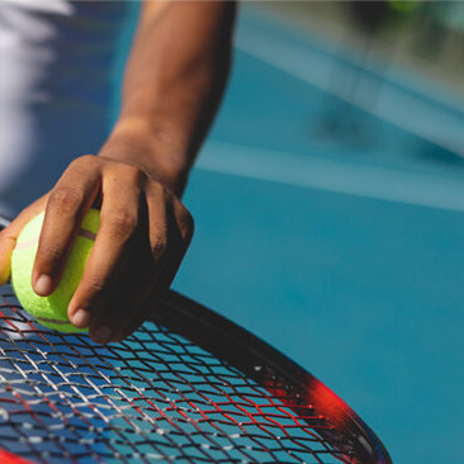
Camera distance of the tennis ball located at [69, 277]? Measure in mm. Estimated at 837 mm.
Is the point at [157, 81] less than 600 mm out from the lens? nope
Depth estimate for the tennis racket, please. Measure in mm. Approximately 900 mm.
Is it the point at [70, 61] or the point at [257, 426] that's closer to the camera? Going with the point at [257, 426].
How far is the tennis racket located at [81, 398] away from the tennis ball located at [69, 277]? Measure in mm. Somewhere around 93 mm.
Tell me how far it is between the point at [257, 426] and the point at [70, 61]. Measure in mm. Straight line: 283 mm.
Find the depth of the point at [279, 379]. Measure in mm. 886 mm from the camera.
